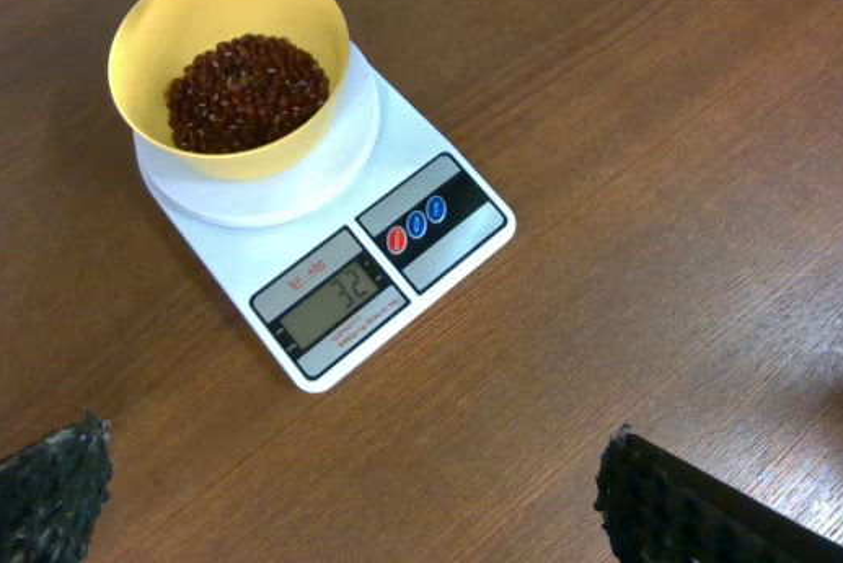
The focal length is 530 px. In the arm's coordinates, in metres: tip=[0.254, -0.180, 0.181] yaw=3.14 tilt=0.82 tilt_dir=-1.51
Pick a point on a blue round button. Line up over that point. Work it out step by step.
Blue round button: at (436, 203)
Spot straight below the gripper: (383, 466)
Gap right in the image ≈ 0.031 m
Gap up in the image ≈ 0.139 m
Image right, in the arm's axes = (cos(yaw), sin(yaw)) = (cos(3.14), sin(3.14)) = (-1.000, 0.002)
Image up, in the arm's axes = (-sin(yaw), cos(yaw)) = (-0.002, -1.000)
Move = gap right × image right + gap up × image up = 0.031 × (-1.000, 0.002) + 0.139 × (-0.002, -1.000) = (-0.031, -0.139) m
Goal = tip + move = (0.254, -0.180) + (-0.031, -0.139) = (0.223, -0.319) m
Length of the move = √((-0.031)² + (-0.139)²) = 0.142 m
Already lined up (within 0.02 m)? 0.142 ≥ 0.02, so no
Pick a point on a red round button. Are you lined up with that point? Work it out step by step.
Red round button: at (397, 235)
Spot straight below the gripper: (383, 466)
Gap right in the image ≈ 0.009 m
Gap up in the image ≈ 0.120 m
Image right, in the arm's axes = (cos(yaw), sin(yaw)) = (cos(3.14), sin(3.14)) = (-1.000, 0.002)
Image up, in the arm's axes = (-sin(yaw), cos(yaw)) = (-0.002, -1.000)
Move = gap right × image right + gap up × image up = 0.009 × (-1.000, 0.002) + 0.120 × (-0.002, -1.000) = (-0.009, -0.120) m
Goal = tip + move = (0.254, -0.180) + (-0.009, -0.120) = (0.245, -0.300) m
Length of the move = √((-0.009)² + (-0.120)²) = 0.120 m
Lined up (within 0.02 m)? 0.120 ≥ 0.02, so no
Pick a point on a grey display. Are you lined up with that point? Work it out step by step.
Grey display: at (338, 299)
Spot straight below the gripper: (383, 466)
Gap right in the image ≈ -0.023 m
Gap up in the image ≈ 0.084 m
Image right, in the arm's axes = (cos(yaw), sin(yaw)) = (cos(3.14), sin(3.14)) = (-1.000, 0.002)
Image up, in the arm's axes = (-sin(yaw), cos(yaw)) = (-0.002, -1.000)
Move = gap right × image right + gap up × image up = -0.023 × (-1.000, 0.002) + 0.084 × (-0.002, -1.000) = (0.023, -0.084) m
Goal = tip + move = (0.254, -0.180) + (0.023, -0.084) = (0.277, -0.264) m
Length of the move = √(0.023² + (-0.084)²) = 0.087 m
Lined up (within 0.02 m)? 0.087 ≥ 0.02, so no
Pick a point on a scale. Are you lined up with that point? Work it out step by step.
Scale: at (335, 243)
Spot straight below the gripper: (383, 466)
Gap right in the image ≈ -0.025 m
Gap up in the image ≈ 0.114 m
Image right, in the arm's axes = (cos(yaw), sin(yaw)) = (cos(3.14), sin(3.14)) = (-1.000, 0.002)
Image up, in the arm's axes = (-sin(yaw), cos(yaw)) = (-0.002, -1.000)
Move = gap right × image right + gap up × image up = -0.025 × (-1.000, 0.002) + 0.114 × (-0.002, -1.000) = (0.025, -0.114) m
Goal = tip + move = (0.254, -0.180) + (0.025, -0.114) = (0.279, -0.294) m
Length of the move = √(0.025² + (-0.114)²) = 0.117 m
Lined up (within 0.02 m)? 0.117 ≥ 0.02, so no
